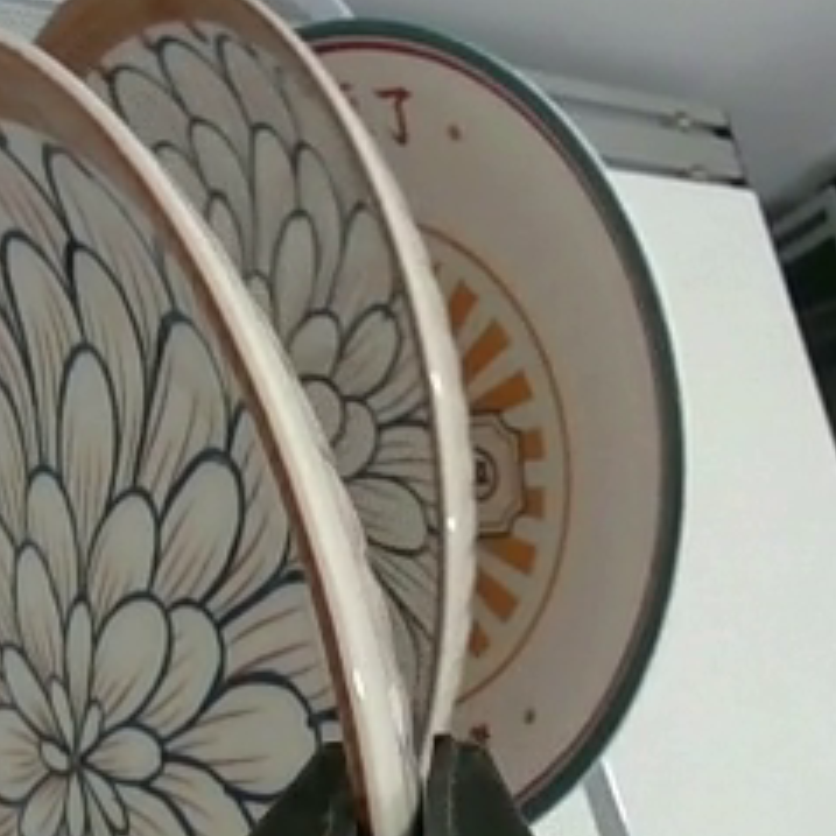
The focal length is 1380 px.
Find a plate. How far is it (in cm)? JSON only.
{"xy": [533, 243], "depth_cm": 29.6}
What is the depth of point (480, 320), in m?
0.316
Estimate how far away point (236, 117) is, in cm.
28.8
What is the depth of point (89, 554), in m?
0.194
